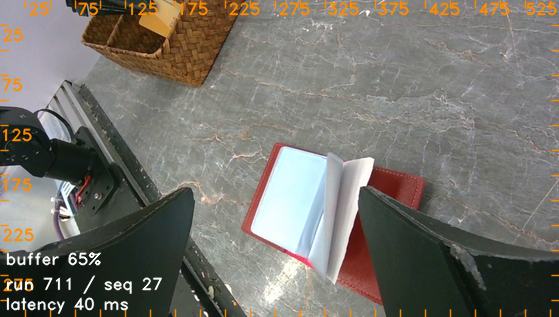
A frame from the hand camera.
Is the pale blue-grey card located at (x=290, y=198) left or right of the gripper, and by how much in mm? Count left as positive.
-13
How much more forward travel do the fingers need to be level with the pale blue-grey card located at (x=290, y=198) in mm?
67
